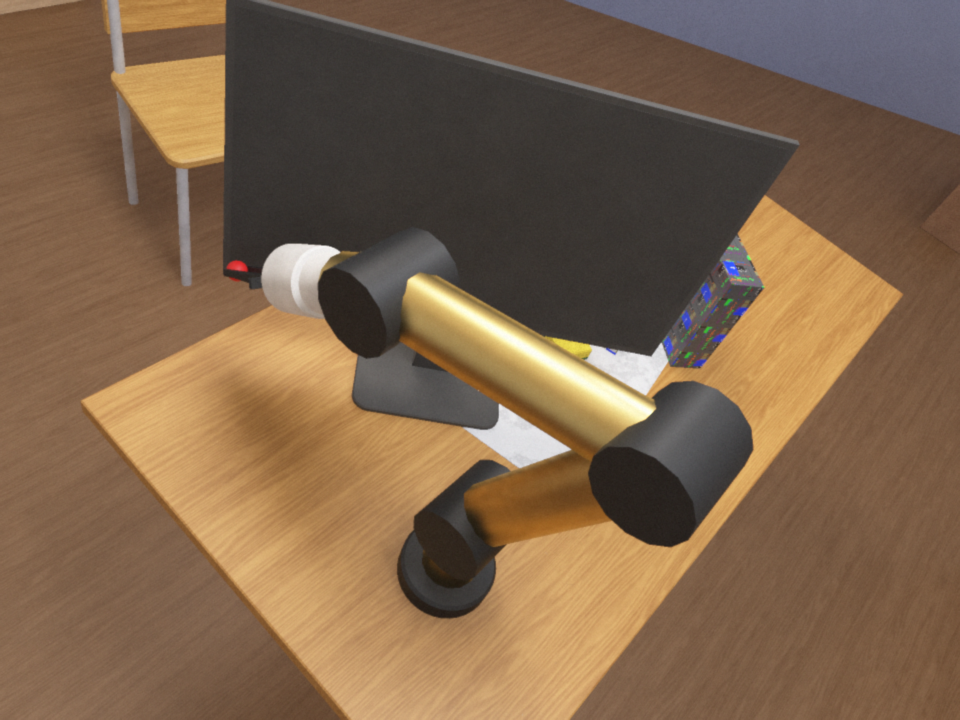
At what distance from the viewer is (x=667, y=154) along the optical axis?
2.724 ft

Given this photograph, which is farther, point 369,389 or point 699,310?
point 699,310

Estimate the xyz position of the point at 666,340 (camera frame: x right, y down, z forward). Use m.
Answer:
(0.326, -0.034, 1.315)

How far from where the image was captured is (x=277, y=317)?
114.0 cm

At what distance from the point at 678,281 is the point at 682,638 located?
4.244 ft

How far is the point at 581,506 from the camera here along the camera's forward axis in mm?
648

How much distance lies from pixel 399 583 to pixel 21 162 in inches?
84.65

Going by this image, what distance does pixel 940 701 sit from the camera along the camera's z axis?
6.659 feet

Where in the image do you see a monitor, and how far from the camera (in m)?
(483, 177), 0.857 m

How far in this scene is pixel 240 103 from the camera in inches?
31.05

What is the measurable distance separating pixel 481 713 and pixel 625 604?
247 mm

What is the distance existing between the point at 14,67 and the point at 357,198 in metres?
2.426

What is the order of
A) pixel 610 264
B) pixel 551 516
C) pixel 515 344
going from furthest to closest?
pixel 610 264 → pixel 551 516 → pixel 515 344

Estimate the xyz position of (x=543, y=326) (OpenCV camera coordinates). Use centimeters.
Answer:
(8.9, -4.7, 105.0)

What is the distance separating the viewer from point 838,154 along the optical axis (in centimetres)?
387.1

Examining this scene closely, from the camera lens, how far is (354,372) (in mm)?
1115

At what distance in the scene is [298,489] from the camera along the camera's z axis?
3.197 feet

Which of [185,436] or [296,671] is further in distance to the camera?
[296,671]
